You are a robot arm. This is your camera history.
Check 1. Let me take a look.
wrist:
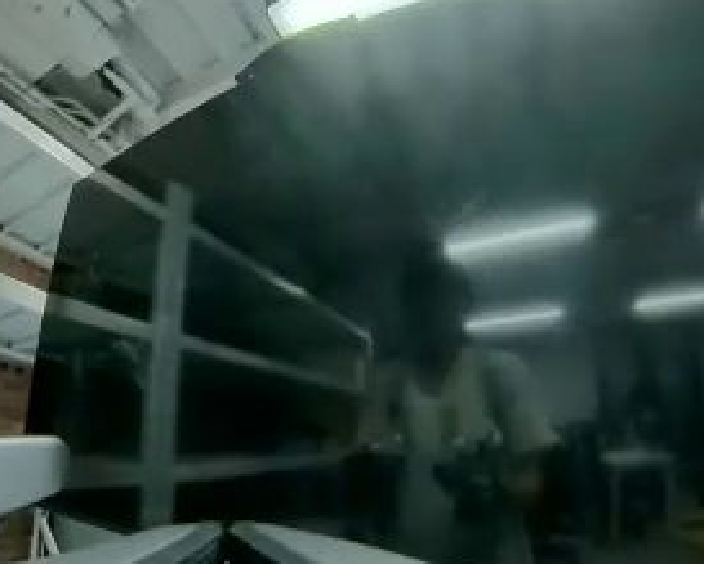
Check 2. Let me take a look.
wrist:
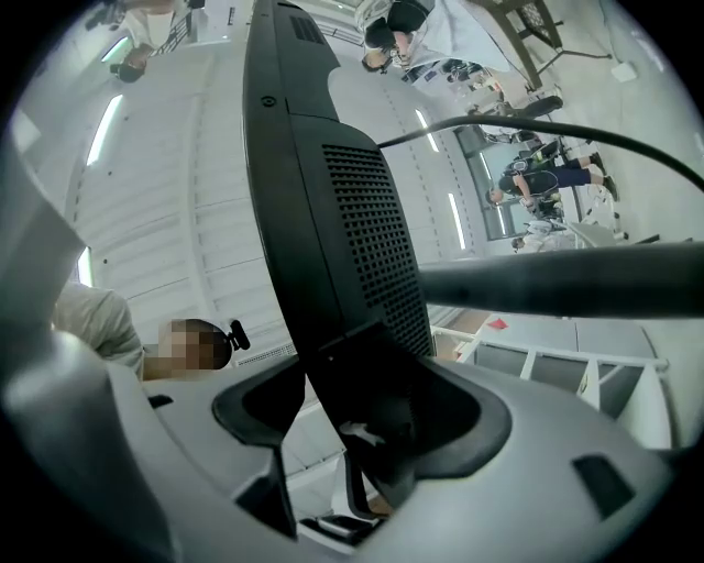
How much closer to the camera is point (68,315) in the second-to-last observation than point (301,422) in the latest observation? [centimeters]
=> 33.3 centimeters
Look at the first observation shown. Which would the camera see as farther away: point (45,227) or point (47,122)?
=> Point (47,122)
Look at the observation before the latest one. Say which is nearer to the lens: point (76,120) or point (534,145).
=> Point (534,145)
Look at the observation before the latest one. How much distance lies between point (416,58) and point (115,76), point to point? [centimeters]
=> 143.6 centimeters
